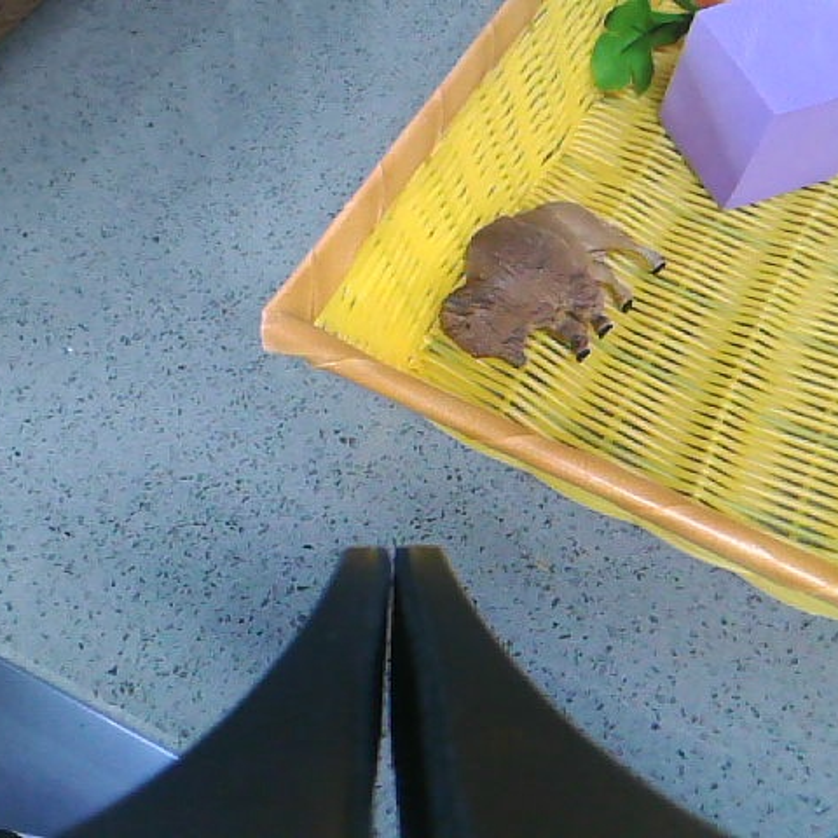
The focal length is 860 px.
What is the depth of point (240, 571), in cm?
29.3
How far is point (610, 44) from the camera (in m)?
0.386
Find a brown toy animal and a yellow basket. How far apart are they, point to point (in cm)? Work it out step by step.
Brown toy animal: at (536, 283), depth ≈ 31.2 cm
Yellow basket: at (536, 458), depth ≈ 24.1 cm
Offset in the image plane ≈ 6.0 cm
Depth offset = 31.2 - 24.1 = 7.1 cm
Total distance = √(offset in the image plane² + depth offset²) = √(6.0² + 7.1²) = 9.3 cm
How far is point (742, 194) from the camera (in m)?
0.363
